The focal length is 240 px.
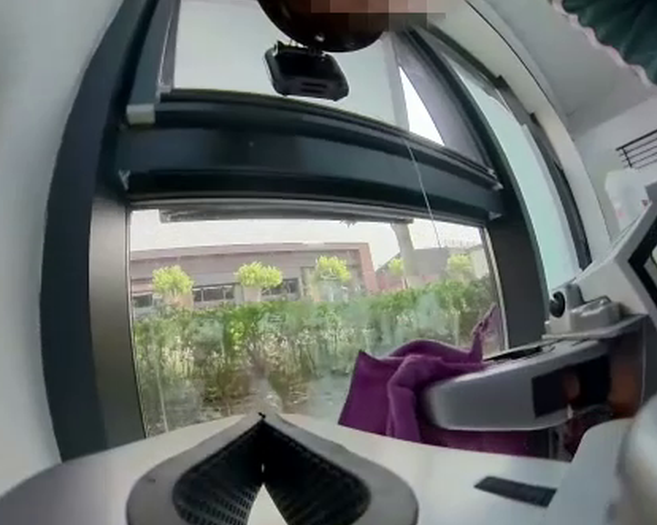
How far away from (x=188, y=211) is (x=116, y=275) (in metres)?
0.137

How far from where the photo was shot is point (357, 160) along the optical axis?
1.175 feet

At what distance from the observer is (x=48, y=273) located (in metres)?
0.099

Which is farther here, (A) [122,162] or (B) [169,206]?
(B) [169,206]

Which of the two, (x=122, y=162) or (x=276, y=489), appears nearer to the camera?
(x=276, y=489)

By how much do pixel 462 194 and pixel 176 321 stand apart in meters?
0.587

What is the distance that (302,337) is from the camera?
0.351 m

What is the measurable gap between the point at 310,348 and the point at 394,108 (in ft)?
2.959

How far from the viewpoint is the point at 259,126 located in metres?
0.280

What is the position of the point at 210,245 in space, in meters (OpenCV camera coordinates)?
(-0.163, -0.028, 0.310)

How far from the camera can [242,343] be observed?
303 millimetres

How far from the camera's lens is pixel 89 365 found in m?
0.101

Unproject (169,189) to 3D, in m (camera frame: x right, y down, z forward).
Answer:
(-0.193, -0.100, 0.256)

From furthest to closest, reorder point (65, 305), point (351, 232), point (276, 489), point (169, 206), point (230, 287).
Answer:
point (351, 232) → point (230, 287) → point (169, 206) → point (65, 305) → point (276, 489)

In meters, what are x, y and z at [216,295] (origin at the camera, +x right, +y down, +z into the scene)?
(-0.151, 0.044, 0.300)

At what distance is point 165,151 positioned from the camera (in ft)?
0.712

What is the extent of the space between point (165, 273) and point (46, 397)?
210 mm

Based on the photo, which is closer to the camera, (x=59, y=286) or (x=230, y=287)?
(x=59, y=286)

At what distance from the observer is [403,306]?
47.6 cm

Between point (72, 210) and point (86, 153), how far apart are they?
5.9 centimetres

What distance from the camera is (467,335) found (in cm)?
56.9

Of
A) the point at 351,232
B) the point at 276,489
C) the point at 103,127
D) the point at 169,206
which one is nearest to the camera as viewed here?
the point at 276,489

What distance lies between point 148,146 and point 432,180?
0.458 metres
